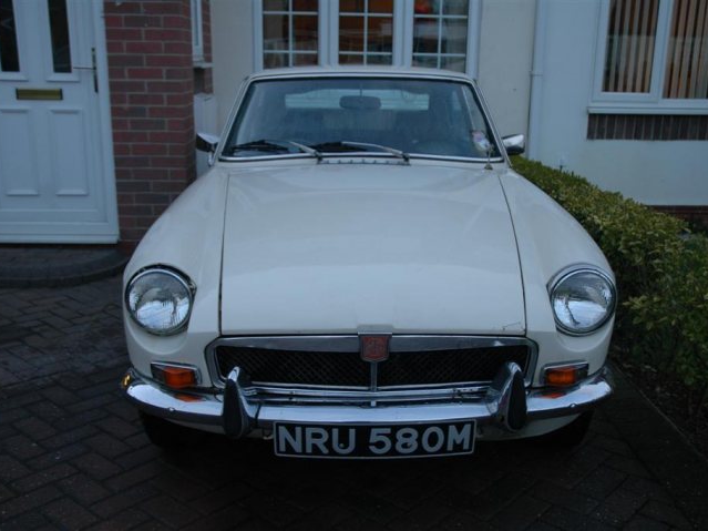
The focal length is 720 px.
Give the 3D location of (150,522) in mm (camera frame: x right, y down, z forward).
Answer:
(-766, 966, 2720)

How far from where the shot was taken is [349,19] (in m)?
7.54

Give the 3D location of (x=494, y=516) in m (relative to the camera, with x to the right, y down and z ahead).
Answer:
(0.54, 0.97, 2.77)

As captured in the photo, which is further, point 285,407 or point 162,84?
point 162,84

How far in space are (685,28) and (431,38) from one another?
9.12 feet

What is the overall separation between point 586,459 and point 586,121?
17.1 feet

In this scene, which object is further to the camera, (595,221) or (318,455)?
(595,221)

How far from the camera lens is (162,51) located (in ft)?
18.4

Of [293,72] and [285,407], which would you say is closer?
[285,407]

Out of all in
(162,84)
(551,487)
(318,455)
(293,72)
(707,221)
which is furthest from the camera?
(707,221)

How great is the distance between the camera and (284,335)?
8.14 feet

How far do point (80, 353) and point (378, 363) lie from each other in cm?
240

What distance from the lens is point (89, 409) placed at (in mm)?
3588

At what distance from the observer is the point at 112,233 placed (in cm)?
596

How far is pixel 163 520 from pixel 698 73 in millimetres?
7426

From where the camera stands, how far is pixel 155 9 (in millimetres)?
5533

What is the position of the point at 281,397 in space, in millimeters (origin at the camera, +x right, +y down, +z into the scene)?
(-256, 469, 2567)

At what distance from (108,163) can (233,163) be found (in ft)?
8.11

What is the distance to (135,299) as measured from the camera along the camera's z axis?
2.69 meters

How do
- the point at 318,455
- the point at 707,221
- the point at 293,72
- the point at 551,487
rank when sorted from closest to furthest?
the point at 318,455 < the point at 551,487 < the point at 293,72 < the point at 707,221

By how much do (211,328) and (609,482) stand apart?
1.79 meters

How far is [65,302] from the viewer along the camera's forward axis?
5061mm

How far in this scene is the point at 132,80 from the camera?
5654 millimetres
